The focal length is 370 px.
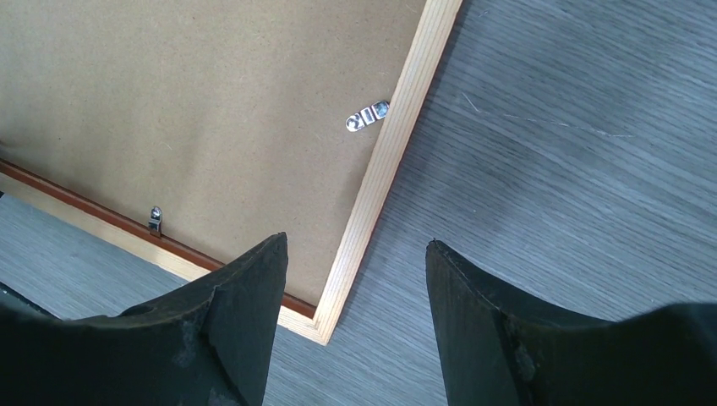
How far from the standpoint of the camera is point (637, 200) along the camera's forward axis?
172mm

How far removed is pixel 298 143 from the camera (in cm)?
19.5

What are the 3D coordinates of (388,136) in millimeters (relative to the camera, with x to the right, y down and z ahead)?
(13, -32, 173)

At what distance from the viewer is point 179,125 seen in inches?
8.26

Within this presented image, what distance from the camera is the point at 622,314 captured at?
18.7 centimetres

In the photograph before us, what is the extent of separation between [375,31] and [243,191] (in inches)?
4.46

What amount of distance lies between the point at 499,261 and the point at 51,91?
0.952 ft

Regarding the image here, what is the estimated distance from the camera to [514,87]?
0.171 meters

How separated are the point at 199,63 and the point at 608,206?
222 mm

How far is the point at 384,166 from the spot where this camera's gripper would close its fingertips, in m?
0.047

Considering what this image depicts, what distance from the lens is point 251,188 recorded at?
210 mm

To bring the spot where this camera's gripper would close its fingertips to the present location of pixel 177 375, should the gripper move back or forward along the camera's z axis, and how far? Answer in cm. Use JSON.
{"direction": "back", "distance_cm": 8.6}

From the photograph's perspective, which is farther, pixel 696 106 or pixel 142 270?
pixel 142 270

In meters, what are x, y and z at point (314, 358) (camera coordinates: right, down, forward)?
(-0.031, 0.103, 0.245)

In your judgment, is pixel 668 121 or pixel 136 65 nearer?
pixel 668 121

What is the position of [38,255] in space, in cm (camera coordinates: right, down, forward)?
(-25.4, 4.1, 28.5)

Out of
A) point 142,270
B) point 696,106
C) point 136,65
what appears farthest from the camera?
point 142,270

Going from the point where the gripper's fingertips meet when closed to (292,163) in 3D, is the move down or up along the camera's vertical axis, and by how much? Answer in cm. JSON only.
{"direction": "up", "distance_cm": 3.9}

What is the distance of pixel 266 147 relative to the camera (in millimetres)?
200

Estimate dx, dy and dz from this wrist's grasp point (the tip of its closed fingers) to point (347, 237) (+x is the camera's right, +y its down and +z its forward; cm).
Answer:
(-0.4, 0.0, 4.4)

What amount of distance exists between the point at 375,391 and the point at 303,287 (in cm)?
8.8

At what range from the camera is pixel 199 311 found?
0.244ft

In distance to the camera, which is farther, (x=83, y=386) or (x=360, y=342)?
(x=360, y=342)

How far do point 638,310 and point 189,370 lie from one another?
8.32 inches

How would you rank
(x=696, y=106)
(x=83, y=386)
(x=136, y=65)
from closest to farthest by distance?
(x=83, y=386) < (x=696, y=106) < (x=136, y=65)

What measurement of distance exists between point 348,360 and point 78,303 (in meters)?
0.225

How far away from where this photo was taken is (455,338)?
3.96 inches
